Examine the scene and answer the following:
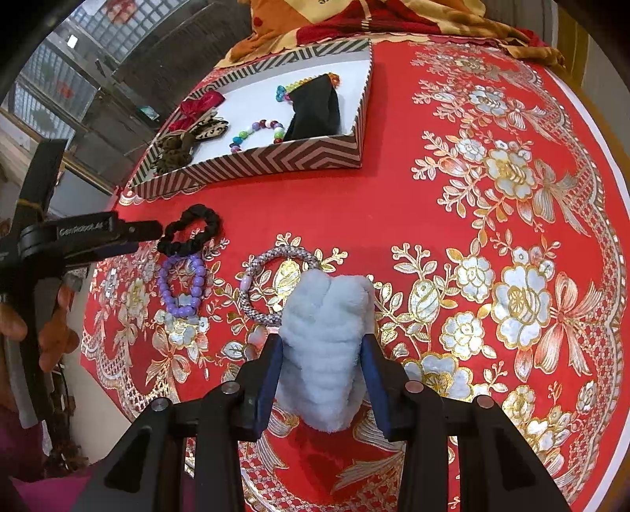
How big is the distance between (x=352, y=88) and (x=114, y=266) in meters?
0.410

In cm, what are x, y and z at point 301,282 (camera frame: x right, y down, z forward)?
(-0.8, 0.2, 13.1)

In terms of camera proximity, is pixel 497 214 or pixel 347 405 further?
pixel 497 214

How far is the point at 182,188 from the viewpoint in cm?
24.7

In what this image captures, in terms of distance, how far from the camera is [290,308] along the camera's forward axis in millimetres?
126

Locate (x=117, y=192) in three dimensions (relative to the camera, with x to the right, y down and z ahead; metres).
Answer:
(-1.967, -0.853, 1.671)

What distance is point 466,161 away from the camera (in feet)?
0.493

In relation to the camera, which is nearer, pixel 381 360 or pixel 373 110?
pixel 381 360

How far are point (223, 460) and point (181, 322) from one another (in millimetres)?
178

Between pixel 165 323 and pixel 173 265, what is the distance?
0.061 meters

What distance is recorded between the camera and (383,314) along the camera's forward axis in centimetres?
14.3

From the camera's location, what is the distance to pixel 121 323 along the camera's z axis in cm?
23.4

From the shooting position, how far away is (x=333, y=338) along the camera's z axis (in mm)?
111

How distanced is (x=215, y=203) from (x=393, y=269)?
0.182 metres

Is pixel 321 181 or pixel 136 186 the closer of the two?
pixel 321 181

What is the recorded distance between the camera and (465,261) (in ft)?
0.438

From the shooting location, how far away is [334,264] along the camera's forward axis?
16.2 cm

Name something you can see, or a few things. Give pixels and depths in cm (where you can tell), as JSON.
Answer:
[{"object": "silvery beaded bracelet", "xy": [252, 284]}, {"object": "black scrunchie", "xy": [193, 232]}, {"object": "orange patterned cloth", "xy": [315, 19]}, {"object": "fluffy pale blue scrunchie", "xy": [326, 347], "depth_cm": 11.0}, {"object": "striped box", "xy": [275, 157], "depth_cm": 17.8}, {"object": "purple bracelet", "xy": [181, 287]}]
